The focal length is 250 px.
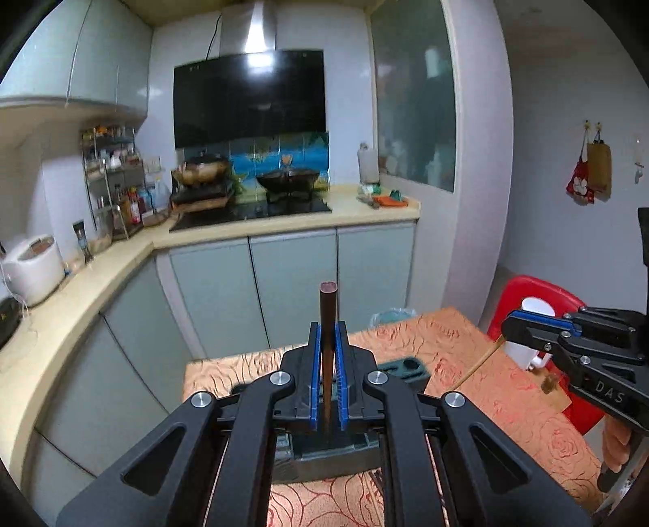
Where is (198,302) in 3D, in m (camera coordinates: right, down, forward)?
(-0.580, 0.152, 1.044)

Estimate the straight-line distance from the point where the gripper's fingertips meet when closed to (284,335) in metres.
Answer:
1.148

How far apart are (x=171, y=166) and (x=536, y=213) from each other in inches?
104.36

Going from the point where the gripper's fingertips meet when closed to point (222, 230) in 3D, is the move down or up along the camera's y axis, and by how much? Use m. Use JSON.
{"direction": "up", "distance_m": 0.188}

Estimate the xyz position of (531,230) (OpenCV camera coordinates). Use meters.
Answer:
(1.729, -0.320, 1.534)

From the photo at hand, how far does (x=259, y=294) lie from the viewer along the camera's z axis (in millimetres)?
1087

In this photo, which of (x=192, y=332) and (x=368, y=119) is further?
(x=368, y=119)

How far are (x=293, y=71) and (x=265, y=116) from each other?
30.6 centimetres

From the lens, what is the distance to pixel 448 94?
0.665m

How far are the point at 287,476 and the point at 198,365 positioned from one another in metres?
0.313

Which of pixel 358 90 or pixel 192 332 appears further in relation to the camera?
pixel 358 90

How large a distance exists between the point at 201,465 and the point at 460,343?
21.74 inches

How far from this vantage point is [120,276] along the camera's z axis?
2.024 feet

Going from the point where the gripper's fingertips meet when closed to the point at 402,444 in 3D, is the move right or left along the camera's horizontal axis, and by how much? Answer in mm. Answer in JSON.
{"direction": "right", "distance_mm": 20}

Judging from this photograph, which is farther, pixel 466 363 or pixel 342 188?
pixel 342 188

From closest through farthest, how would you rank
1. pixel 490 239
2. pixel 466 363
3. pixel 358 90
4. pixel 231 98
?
pixel 466 363 → pixel 490 239 → pixel 231 98 → pixel 358 90

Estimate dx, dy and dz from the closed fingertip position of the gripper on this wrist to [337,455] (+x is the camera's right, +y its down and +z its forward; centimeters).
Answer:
(1.4, 15.3, 7.2)

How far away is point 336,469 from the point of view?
231mm

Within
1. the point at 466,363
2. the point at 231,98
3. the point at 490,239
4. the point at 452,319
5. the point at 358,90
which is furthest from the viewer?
the point at 358,90

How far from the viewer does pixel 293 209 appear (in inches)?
43.90

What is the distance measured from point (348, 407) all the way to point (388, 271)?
114.7 cm

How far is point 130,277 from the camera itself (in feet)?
2.293

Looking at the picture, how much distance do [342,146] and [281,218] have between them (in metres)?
0.716

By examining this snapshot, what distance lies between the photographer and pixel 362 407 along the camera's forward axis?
0.068 meters

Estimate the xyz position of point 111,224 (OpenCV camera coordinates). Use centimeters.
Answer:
(-101.8, -21.5, 86.0)

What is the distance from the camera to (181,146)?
108.0 cm

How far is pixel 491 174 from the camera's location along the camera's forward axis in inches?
29.55
